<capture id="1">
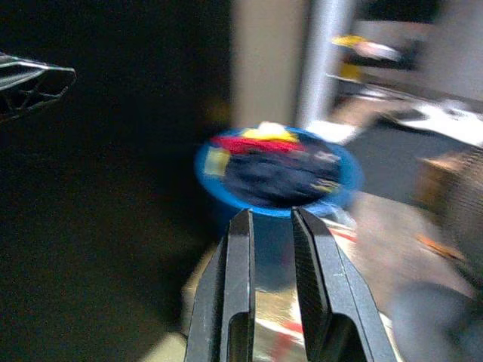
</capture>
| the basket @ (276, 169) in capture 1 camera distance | 0.604 m. |
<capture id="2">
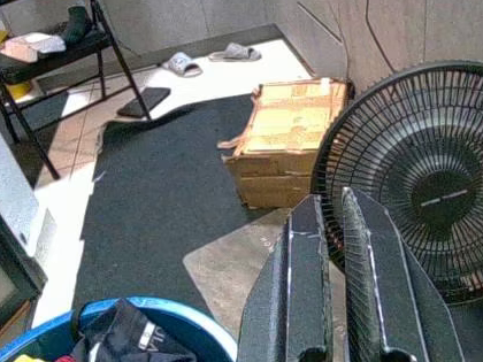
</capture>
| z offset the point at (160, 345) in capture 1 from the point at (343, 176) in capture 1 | 0.252 m. |
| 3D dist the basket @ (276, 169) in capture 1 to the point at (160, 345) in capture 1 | 0.612 m. |
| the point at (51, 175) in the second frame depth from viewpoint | 1.654 m. |
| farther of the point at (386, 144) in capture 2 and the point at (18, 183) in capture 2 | The point at (18, 183) in capture 2. |
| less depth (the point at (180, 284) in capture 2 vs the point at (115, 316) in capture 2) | The point at (115, 316) in capture 2. |
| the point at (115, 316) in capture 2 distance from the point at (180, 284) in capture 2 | 0.697 m. |
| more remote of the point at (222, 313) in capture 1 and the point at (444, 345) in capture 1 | The point at (444, 345) in capture 1. |
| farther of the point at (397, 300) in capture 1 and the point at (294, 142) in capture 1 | The point at (397, 300) in capture 1. |
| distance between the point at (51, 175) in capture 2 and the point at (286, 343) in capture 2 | 1.709 m. |
